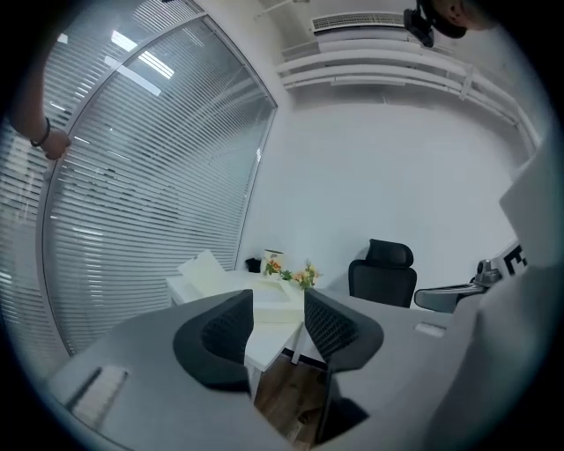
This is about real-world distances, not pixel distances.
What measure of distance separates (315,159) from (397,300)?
4.067 feet

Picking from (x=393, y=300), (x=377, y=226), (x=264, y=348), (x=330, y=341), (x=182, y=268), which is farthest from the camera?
(x=377, y=226)

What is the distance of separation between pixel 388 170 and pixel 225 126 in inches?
48.40

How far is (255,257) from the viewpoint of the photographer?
1.088 meters

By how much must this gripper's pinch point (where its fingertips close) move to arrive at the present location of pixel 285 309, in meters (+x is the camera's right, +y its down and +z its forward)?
(0.006, 0.250, 0.317)

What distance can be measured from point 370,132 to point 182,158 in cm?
146.6

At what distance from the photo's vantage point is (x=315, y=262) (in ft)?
3.152

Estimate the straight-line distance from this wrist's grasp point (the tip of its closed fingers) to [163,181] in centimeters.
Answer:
72.3

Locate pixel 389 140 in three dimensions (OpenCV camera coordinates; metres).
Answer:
(0.944, -0.746, 0.864)

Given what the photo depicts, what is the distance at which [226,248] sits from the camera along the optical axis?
2.893 ft

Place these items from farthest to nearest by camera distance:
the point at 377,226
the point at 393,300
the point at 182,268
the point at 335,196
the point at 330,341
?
the point at 335,196
the point at 377,226
the point at 393,300
the point at 182,268
the point at 330,341

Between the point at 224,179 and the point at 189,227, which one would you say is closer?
the point at 189,227

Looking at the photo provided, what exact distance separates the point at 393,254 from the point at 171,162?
133.0 centimetres

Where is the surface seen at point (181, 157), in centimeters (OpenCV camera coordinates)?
(-50.5, -34.3, 53.6)

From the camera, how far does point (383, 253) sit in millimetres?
687

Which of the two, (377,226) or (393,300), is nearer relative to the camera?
(393,300)

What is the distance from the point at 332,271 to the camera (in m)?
0.900

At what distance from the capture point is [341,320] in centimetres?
6.4

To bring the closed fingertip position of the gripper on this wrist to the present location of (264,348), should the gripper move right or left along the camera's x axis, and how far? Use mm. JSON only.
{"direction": "left", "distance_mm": 57}

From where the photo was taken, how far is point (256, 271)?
3.211 ft

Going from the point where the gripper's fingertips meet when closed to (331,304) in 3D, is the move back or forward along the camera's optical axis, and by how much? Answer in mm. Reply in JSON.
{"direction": "back", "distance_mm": 32}

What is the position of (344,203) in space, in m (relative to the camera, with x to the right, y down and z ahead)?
(0.473, -0.167, 0.950)

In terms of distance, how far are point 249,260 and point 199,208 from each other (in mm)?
545

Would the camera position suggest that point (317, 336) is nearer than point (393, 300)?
Yes

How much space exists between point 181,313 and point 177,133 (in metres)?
0.800

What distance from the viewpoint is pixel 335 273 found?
2.920ft

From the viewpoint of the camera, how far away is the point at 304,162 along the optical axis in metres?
1.145
